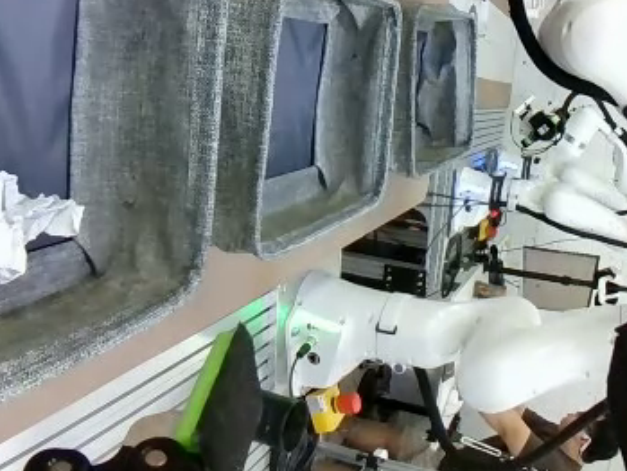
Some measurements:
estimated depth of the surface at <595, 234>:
191.6 cm
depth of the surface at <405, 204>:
106.5 cm
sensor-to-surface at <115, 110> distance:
40.2 cm
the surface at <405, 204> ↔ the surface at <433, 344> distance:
23.9 cm
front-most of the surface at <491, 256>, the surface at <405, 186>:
the surface at <405, 186>
